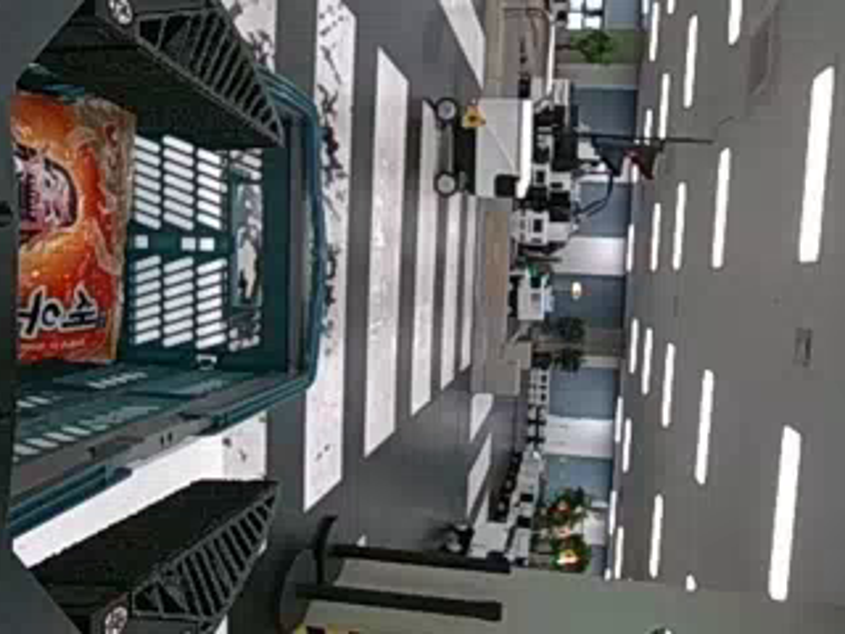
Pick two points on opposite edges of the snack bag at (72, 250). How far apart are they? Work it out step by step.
True span ≈ 15.1 cm
Opposite edges: (72, 104), (72, 360)
Apparent span = 360 - 104 = 256 px
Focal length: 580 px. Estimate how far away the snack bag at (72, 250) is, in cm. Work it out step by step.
Distance from the camera = focal length · true span / apparent span = 580 · 15.1 / 256 = 34.2 cm
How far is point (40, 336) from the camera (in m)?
0.321
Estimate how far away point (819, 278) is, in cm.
371.3
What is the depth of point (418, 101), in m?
3.861
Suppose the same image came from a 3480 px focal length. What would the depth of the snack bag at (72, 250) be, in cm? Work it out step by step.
Distance from the camera = focal length · true span / apparent span = 3480 · 15.1 / 256 = 205.3 cm
